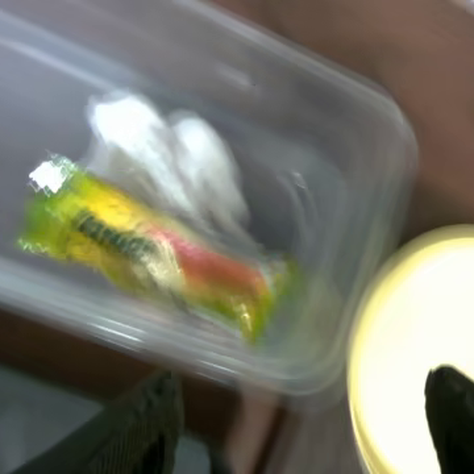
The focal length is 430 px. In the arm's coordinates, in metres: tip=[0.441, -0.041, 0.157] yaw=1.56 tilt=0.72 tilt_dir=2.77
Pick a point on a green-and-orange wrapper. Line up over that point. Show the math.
Green-and-orange wrapper: pixel (91, 228)
Where the gripper would land: (216, 351)
Gap right in the image ≈ -0.066 m
Gap up in the image ≈ 0.058 m
Image right, in the arm's axes = (cos(yaw), sin(yaw)) = (cos(1.56), sin(1.56)) = (0.011, 1.000)
Image up, in the arm's axes = (-sin(yaw), cos(yaw)) = (-1.000, 0.011)
Move = gap right * image right + gap up * image up = -0.066 * (0.011, 1.000) + 0.058 * (-1.000, 0.011) = (-0.059, -0.065) m
Goal = tip + move = (0.441, -0.041) + (-0.059, -0.065) = (0.382, -0.106) m
Distance to move = sqrt((-0.059)^2 + (-0.065)^2) = 0.088 m
Lined up before moving (within 0.02 m)? 0.088 >= 0.02, so no
